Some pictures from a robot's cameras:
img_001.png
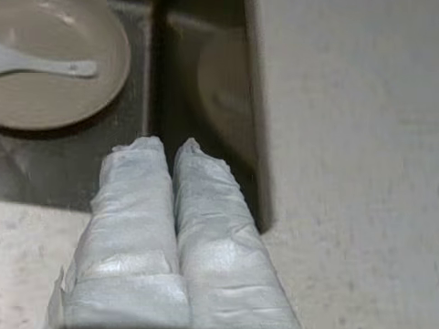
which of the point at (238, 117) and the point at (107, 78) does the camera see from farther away the point at (107, 78)
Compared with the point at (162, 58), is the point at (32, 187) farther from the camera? no
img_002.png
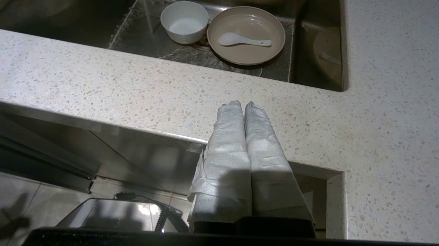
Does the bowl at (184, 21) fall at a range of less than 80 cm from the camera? yes
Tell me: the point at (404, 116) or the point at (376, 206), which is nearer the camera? the point at (376, 206)
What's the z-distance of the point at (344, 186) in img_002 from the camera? 18.7 cm
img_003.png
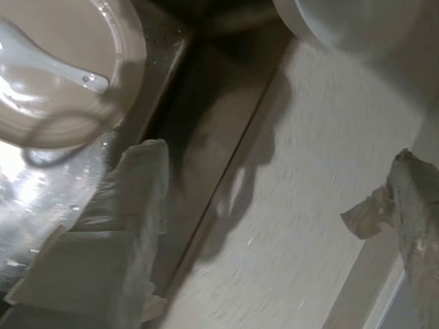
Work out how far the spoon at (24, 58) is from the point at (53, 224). 16.7 cm
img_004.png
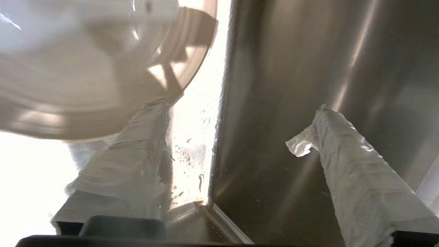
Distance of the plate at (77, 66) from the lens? 14.1 cm
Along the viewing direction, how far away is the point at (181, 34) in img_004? 17.3 cm
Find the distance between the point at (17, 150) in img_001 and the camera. 47.8 cm
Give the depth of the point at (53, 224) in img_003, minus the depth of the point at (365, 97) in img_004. 27.1 cm
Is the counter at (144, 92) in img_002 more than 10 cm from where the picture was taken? yes
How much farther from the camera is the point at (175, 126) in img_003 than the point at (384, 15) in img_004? 28.9 cm
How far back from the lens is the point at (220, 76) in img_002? 23.3 cm
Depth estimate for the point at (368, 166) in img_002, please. 19.4 cm
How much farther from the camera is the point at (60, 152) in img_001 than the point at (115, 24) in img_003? 6.7 cm
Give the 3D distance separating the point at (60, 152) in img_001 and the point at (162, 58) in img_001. 13.4 cm
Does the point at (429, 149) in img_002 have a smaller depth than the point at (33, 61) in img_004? no
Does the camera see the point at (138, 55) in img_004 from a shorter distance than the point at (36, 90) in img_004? no
